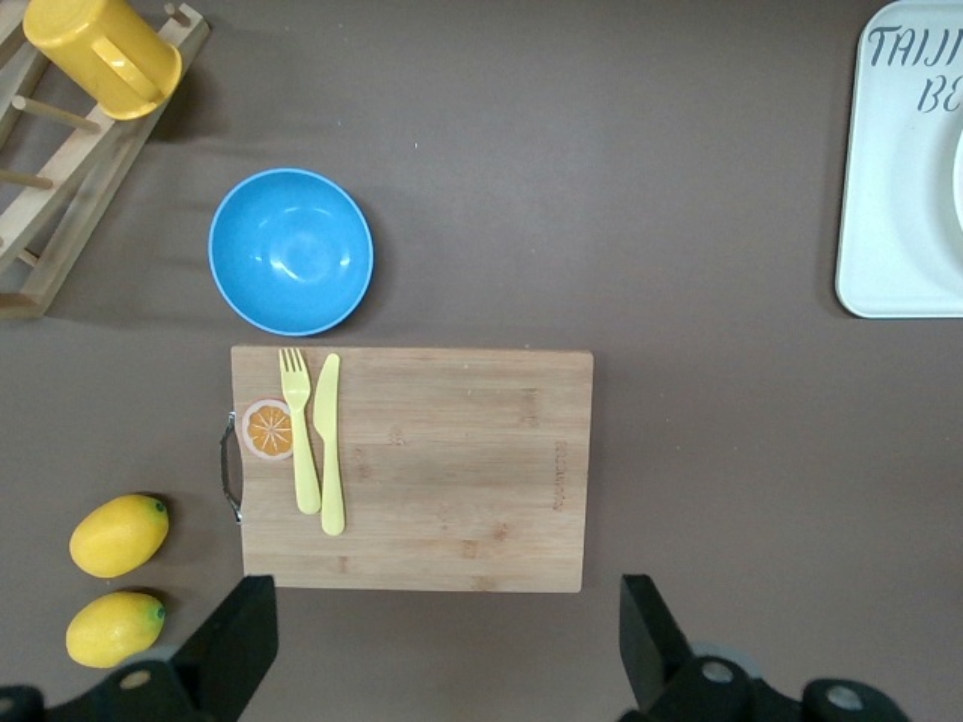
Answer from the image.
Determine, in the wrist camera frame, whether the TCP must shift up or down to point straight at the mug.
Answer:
up
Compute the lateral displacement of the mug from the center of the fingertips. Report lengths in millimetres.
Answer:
left by 255 millimetres
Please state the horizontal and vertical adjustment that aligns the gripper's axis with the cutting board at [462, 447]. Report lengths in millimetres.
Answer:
left by 12 millimetres and down by 45 millimetres
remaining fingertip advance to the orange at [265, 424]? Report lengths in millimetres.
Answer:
368 millimetres
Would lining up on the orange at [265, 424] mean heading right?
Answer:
no
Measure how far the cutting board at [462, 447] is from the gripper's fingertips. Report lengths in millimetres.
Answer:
377 millimetres
